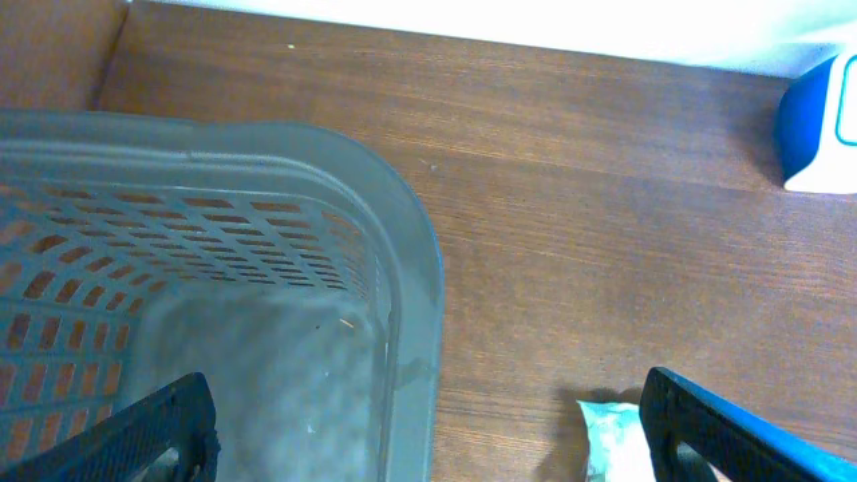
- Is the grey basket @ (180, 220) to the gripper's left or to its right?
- left
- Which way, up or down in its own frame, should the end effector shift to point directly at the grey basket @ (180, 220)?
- down
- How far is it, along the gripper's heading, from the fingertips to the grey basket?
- 15.8 cm
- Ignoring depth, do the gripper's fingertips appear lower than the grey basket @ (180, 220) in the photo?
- yes
